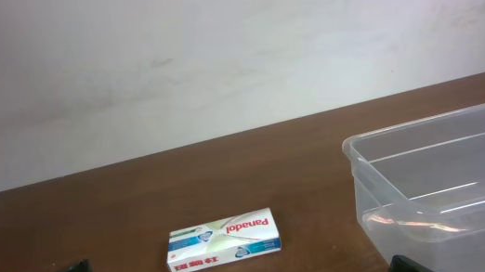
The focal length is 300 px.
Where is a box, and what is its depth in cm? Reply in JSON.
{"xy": [235, 239], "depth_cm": 32.6}
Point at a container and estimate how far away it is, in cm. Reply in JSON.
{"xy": [445, 167], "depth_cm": 33.2}
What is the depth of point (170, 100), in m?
0.596
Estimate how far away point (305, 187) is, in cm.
42.5
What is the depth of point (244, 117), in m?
0.632
